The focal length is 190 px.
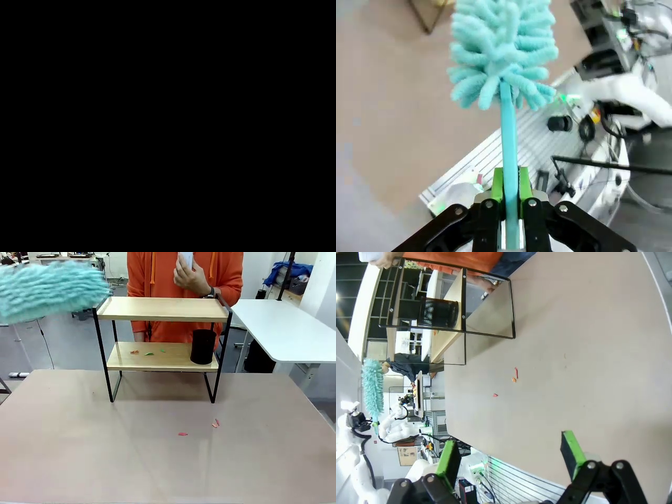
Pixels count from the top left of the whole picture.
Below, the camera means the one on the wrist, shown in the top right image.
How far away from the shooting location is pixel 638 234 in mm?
1790

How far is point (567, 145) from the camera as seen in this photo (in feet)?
3.450

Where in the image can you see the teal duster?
(502, 46)

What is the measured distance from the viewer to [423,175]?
0.506m

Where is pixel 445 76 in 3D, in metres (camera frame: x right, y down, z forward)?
(-0.179, -0.157, 0.538)

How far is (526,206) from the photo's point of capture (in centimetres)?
10.2

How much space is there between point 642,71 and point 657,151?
75.85 inches

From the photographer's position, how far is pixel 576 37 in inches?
34.55

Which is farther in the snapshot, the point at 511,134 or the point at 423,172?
the point at 423,172

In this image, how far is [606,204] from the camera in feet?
3.421

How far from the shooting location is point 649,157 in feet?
9.329

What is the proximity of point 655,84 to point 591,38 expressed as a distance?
49.50 inches

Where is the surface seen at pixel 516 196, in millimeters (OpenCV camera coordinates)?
(7, 43, 117)

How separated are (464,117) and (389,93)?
23.8cm

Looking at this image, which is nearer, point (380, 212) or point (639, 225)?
point (380, 212)

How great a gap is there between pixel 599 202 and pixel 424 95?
1173 mm

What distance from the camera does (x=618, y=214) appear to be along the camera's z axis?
2281mm

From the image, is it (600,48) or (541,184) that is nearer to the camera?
(541,184)
